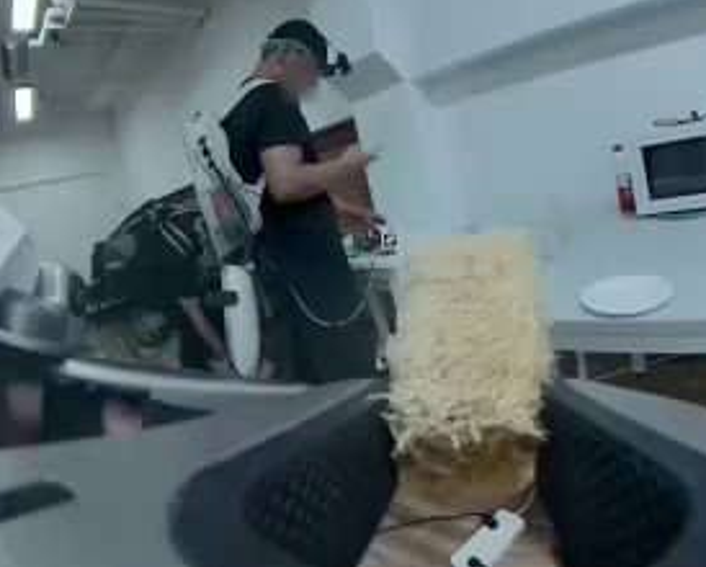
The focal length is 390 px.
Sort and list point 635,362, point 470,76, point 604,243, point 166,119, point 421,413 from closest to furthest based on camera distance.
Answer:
point 421,413 → point 604,243 → point 635,362 → point 470,76 → point 166,119

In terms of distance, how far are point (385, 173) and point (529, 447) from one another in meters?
1.948

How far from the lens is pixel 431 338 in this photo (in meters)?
0.114

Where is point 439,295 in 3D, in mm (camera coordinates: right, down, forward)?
(26, 4, 118)

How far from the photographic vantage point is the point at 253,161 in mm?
1147

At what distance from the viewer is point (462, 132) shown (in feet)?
5.622

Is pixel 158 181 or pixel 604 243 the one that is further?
pixel 158 181

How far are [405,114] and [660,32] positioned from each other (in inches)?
46.82

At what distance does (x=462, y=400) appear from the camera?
10.6 centimetres

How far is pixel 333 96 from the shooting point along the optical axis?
2.147 m

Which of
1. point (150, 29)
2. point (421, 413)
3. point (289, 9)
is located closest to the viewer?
point (421, 413)

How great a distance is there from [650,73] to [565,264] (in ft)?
3.209

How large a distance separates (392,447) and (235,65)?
3.259 meters

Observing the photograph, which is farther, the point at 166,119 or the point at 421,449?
the point at 166,119

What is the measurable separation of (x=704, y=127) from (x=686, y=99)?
1.603 feet

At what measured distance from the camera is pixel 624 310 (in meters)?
0.502

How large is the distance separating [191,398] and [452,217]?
1844mm

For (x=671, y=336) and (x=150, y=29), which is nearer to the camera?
(x=671, y=336)

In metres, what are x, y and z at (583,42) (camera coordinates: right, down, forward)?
(0.890, -0.945, 1.158)

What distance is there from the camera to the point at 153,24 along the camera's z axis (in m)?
3.139

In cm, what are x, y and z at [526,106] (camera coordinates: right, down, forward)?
(73.5, -75.4, 144.0)

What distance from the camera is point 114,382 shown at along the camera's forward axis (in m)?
0.116

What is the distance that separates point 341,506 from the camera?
0.099 meters
